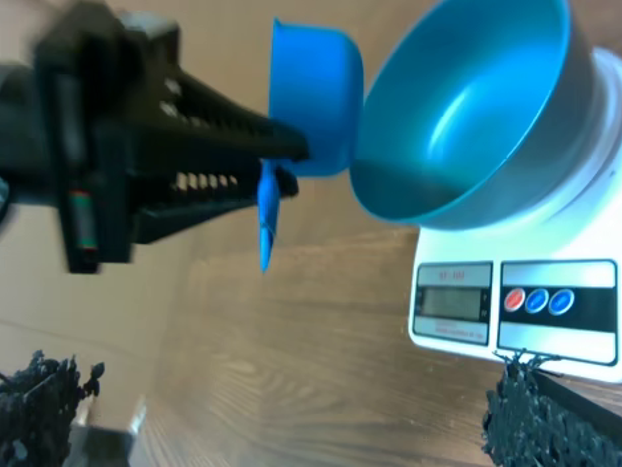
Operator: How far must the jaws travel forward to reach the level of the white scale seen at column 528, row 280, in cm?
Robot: Close to 15.5 centimeters.
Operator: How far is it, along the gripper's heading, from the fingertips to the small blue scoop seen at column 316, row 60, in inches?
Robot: Looks like 5.7 inches.
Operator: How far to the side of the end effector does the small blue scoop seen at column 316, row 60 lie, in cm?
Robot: Looks like 1.1 centimeters right.
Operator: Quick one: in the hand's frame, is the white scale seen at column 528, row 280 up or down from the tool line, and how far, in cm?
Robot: Move the gripper 6.9 centimeters down.
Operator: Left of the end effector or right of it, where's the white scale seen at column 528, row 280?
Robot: I'd say right.
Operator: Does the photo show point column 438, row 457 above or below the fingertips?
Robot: In the photo, point column 438, row 457 is below the fingertips.
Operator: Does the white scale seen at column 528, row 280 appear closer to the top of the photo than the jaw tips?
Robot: Yes.
